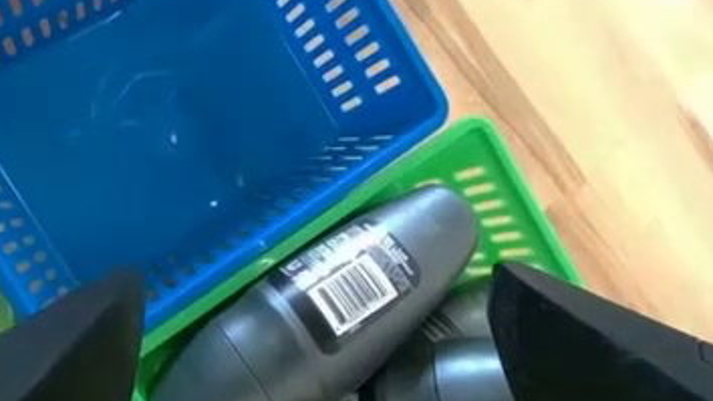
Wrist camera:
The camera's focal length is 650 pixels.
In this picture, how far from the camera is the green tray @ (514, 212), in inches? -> 9.8 in
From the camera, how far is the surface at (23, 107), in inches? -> 8.9 in
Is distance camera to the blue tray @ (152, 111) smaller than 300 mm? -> yep
